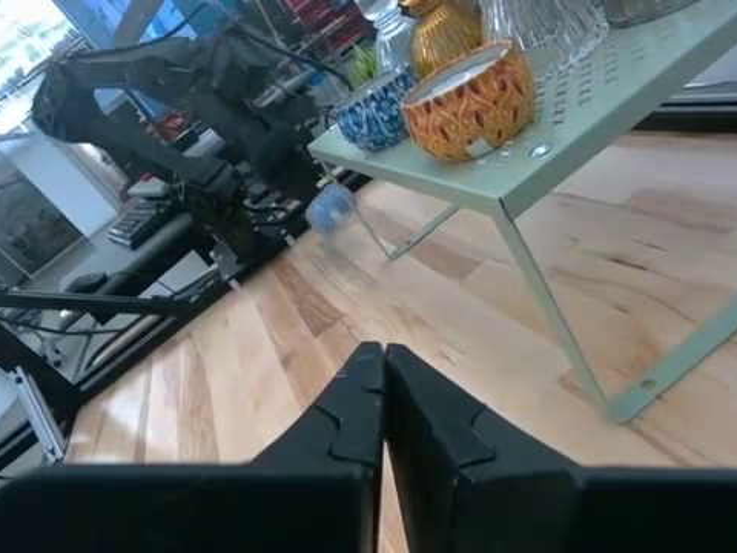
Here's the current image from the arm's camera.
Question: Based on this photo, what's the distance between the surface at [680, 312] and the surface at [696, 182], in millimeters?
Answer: 136 mm or so.

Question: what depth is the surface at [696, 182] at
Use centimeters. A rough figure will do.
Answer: 39 cm.

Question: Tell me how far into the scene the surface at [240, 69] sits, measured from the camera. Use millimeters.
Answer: The camera is 564 mm from the surface at [240, 69].

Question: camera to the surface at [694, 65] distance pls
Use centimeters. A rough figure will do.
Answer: Its depth is about 22 cm.

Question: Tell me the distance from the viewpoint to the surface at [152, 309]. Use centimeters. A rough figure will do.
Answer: The surface at [152, 309] sits about 74 cm away.

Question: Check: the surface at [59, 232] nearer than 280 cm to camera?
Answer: no

